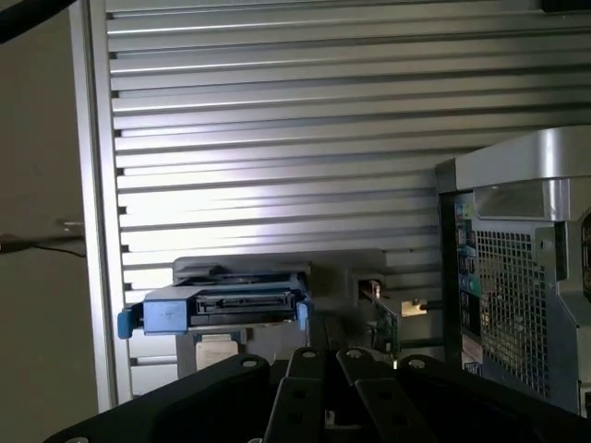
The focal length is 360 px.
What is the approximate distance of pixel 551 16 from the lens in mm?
375

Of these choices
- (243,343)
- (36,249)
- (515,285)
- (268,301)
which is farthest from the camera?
(36,249)

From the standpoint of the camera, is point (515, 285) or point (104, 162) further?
point (104, 162)

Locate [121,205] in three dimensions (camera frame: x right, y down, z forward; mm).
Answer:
(-182, -21, 378)

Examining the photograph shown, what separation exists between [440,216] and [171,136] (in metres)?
0.287

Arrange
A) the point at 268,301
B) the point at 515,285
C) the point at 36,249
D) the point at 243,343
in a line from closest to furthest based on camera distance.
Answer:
the point at 268,301 < the point at 515,285 < the point at 243,343 < the point at 36,249

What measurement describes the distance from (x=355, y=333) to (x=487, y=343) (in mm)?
121

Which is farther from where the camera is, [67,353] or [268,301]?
[67,353]

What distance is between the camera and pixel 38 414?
49.04 inches

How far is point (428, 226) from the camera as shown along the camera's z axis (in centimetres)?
38.0

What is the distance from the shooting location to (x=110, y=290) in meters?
0.384

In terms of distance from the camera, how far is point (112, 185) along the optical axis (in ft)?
1.234

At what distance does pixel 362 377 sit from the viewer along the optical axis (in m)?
0.094

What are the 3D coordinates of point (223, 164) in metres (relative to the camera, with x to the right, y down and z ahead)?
(-0.074, -0.063, 0.377)

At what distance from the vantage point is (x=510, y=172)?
0.243 m

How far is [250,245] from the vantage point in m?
0.378

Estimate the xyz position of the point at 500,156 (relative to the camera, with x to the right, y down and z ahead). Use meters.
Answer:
(0.144, -0.048, 0.253)

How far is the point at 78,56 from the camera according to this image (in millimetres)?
374

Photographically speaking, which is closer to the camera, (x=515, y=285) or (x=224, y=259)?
(x=515, y=285)

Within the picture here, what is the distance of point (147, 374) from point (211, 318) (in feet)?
0.699

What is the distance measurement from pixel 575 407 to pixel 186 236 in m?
0.339

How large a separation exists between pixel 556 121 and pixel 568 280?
23.2cm

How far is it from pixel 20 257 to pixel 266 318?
53.91 inches
